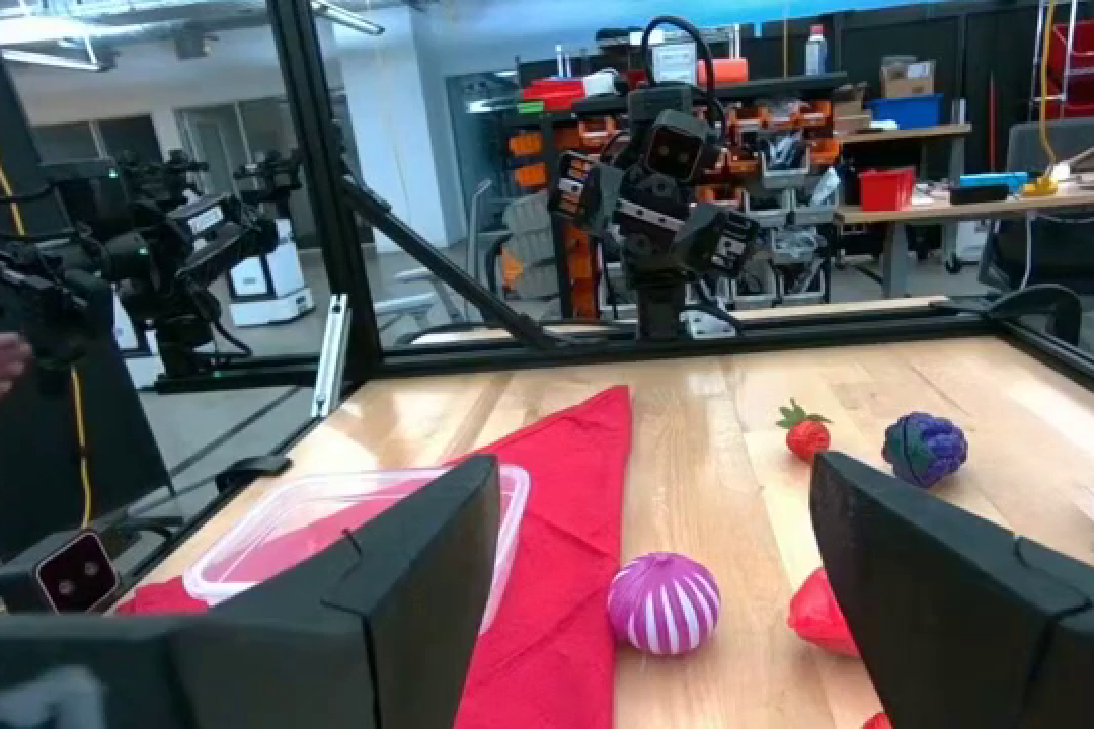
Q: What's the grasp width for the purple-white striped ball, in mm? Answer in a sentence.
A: It measures about 54 mm.
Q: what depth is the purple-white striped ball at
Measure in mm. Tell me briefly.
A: Around 312 mm.
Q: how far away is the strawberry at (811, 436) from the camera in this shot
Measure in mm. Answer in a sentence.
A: That's 487 mm.
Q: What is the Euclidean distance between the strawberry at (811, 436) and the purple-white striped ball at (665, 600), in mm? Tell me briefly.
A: Approximately 226 mm.
